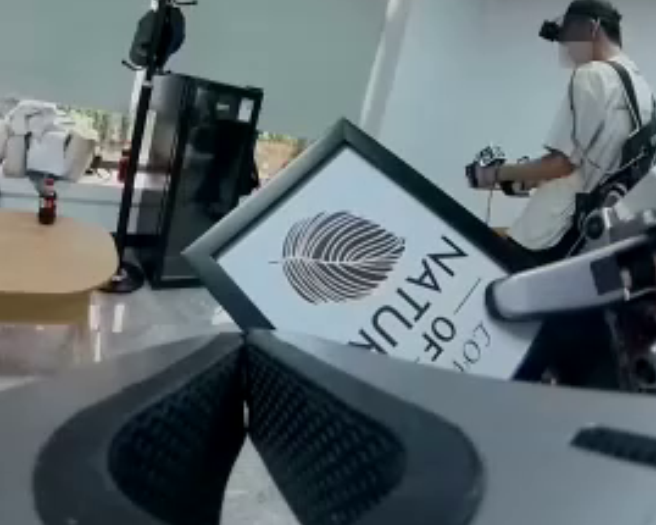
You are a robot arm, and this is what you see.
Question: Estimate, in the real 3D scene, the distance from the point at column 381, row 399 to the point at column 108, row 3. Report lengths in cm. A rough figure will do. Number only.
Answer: 211

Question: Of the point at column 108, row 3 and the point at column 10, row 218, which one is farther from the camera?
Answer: point at column 108, row 3

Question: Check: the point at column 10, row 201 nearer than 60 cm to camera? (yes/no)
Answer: No.

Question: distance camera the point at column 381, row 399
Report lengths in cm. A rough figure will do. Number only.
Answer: 9

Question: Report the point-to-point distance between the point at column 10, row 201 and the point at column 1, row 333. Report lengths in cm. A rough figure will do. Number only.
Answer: 74

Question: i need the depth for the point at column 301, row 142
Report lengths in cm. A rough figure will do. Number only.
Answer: 254

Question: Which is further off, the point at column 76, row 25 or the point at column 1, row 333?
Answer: point at column 76, row 25

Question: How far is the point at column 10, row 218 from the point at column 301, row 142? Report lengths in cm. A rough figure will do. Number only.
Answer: 196

